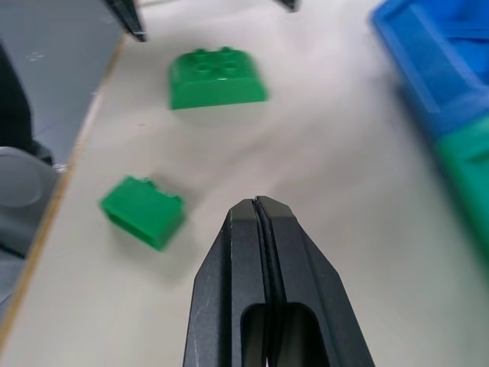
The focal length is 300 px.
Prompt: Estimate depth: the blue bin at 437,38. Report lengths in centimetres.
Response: 16.3

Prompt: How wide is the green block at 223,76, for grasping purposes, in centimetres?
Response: 3.4

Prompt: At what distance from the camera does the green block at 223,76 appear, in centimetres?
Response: 18.5

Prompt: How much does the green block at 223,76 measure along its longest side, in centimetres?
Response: 5.7

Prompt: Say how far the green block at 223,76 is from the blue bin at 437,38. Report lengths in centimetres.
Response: 12.1

